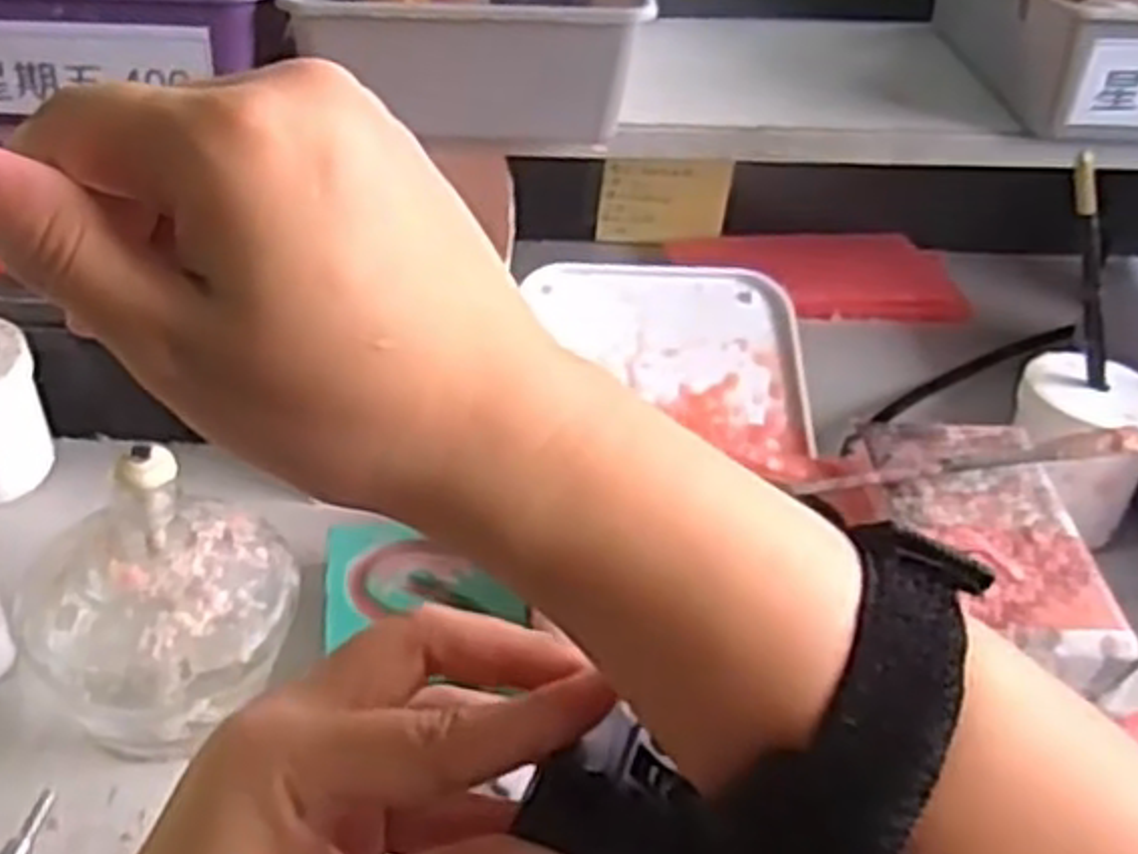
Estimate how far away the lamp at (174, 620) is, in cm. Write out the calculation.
Edge pixels: (258, 518), (85, 736)
Real size ≈ 9.3 cm
Apparent size = √((258 − 85)² + (736 − 518)²) = 278 px
Focal length ≈ 1250 px
Distance from the camera = focal length × real size / apparent size = 1250 × 9.3 / 278 = 41.8 cm
